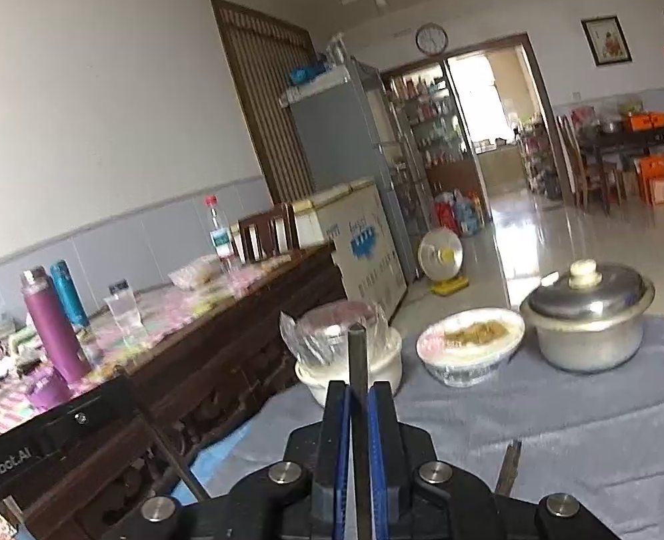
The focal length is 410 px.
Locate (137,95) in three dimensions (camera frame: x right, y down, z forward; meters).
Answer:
(-1.017, -0.903, 1.815)

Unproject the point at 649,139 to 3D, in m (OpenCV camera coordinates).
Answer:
(3.042, -1.302, 2.933)

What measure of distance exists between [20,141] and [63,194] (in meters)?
0.31

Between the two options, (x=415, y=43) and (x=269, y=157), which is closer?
(x=269, y=157)

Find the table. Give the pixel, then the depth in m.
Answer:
(647, 448), 0.322 m

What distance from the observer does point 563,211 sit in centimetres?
383.0

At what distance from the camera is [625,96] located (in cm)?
338.8

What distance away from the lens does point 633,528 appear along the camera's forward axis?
244 mm

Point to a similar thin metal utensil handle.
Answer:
(364, 515)

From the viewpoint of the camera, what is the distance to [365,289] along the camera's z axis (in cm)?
225.7

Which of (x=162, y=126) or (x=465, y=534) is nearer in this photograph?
(x=465, y=534)

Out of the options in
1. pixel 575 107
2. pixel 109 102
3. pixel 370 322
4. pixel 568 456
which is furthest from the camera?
pixel 575 107

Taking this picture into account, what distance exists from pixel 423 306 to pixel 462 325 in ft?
6.35

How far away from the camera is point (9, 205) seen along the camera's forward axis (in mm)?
1166

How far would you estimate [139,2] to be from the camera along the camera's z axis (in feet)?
6.03

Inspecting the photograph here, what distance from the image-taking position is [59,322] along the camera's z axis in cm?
55.1

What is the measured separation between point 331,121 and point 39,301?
2.83 metres

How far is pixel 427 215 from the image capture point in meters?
3.82

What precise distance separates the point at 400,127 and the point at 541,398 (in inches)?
148.22
